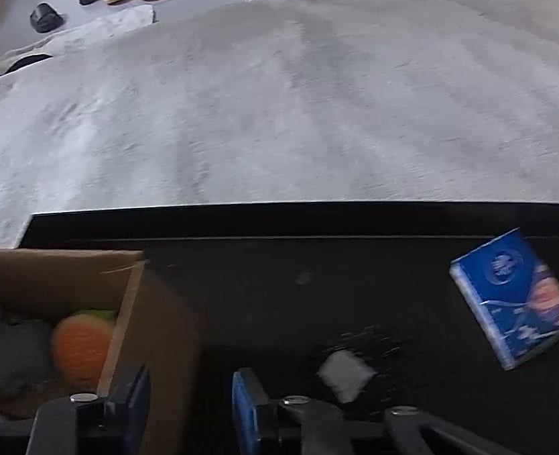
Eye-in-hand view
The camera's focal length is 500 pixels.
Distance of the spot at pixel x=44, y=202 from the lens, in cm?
The spot at pixel x=44, y=202 sits about 41.5 cm away.
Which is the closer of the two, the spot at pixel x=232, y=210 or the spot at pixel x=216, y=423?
That's the spot at pixel x=216, y=423.
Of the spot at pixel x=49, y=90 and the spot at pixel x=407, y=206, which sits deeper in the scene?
the spot at pixel x=49, y=90
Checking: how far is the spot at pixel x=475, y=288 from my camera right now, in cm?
Its depth is about 26.0 cm.
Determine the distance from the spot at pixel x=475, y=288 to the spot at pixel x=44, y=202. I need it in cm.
roughly 35.9 cm
